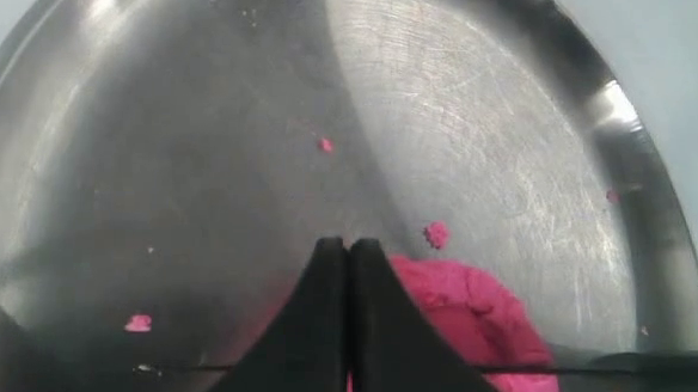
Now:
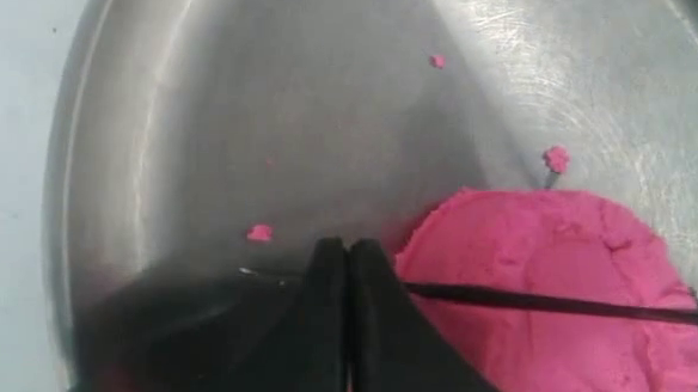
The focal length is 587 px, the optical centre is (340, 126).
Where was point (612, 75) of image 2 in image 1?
[488, 153]
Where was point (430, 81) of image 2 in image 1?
[317, 164]
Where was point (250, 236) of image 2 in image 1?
[128, 326]
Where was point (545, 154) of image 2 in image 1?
[426, 230]
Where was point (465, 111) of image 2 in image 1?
[350, 192]
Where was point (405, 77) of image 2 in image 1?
[292, 161]
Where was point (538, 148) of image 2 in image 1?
[419, 224]
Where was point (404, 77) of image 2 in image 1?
[291, 161]
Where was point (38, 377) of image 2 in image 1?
out of view
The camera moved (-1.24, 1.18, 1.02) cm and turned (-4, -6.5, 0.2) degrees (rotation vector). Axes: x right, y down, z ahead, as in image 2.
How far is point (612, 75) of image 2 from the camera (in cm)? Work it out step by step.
In image 1: (488, 153)
Lens distortion: small
With the camera's turn undone = (488, 153) rotated by (4, 6.5, -0.2) degrees = (561, 112)
Parallax in x = 561 - 612 = -51 px
Pixels from centre = 561 - 340 = 221 px
Depth = (focal length * move right - pixels from centre * move ahead) / parallax = (587 * (-1.24) - 221 * 1.02) / (-51) = (-727.88 - 225.42) / (-51) = -953.3 / (-51) = 18.7 cm
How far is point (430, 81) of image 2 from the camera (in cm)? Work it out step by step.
In image 1: (317, 164)
Lens distortion: small
With the camera's turn undone = (317, 164) rotated by (4, 6.5, -0.2) degrees = (384, 123)
Parallax in x = 384 - 430 = -46 px
Pixels from centre = 384 - 340 = 44 px
Depth = (focal length * move right - pixels from centre * move ahead) / parallax = (587 * (-1.24) - 44 * 1.02) / (-46) = (-727.88 - 44.88) / (-46) = -772.76 / (-46) = 16.8 cm
